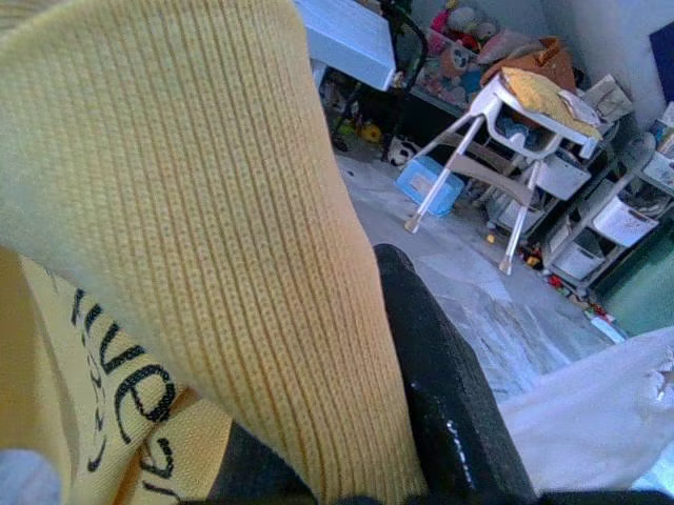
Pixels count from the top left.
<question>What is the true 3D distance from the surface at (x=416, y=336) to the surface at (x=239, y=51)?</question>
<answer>roughly 1.9 inches</answer>
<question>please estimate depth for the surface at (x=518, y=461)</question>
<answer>roughly 2.5 inches</answer>
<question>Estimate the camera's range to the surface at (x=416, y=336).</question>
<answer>roughly 2.6 inches</answer>
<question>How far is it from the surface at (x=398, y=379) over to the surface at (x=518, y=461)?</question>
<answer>roughly 0.9 inches</answer>
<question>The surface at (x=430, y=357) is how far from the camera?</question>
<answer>roughly 2.5 inches</answer>
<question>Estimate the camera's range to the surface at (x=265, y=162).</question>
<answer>roughly 2.4 inches</answer>
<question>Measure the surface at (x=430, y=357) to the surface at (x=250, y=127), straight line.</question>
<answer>roughly 1.7 inches</answer>
